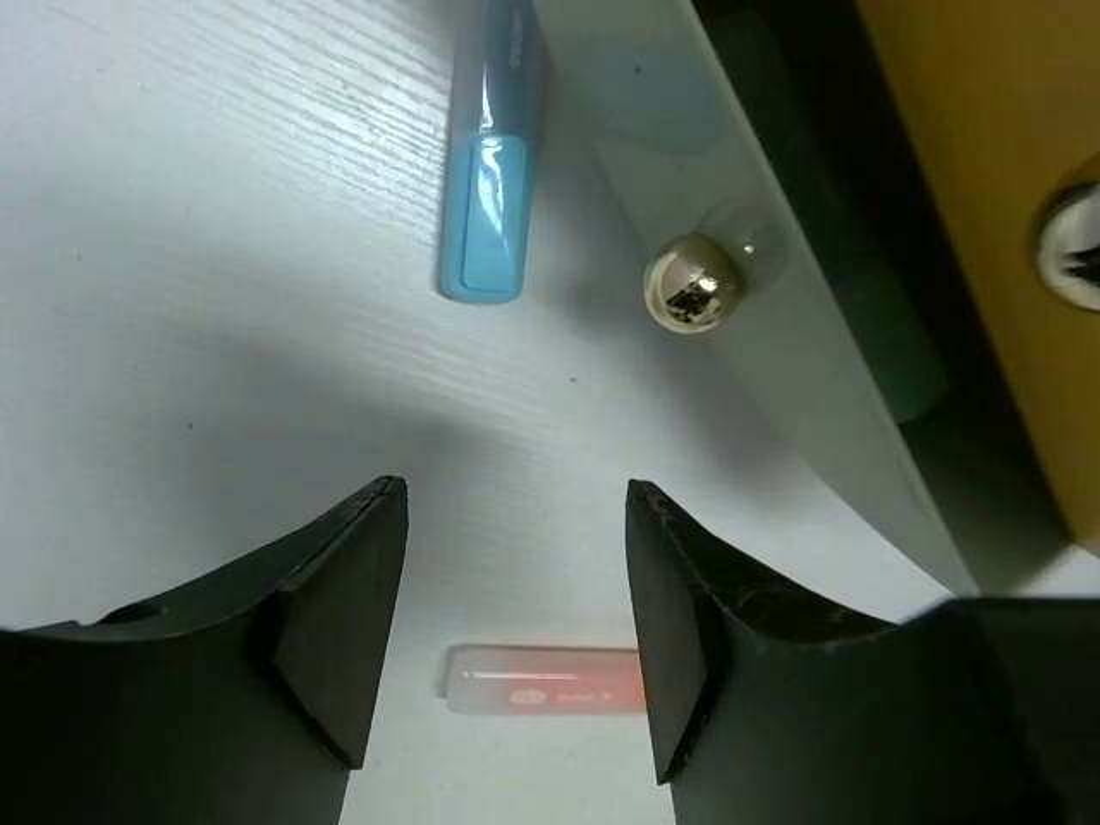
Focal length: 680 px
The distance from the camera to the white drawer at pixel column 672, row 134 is 132 millimeters.
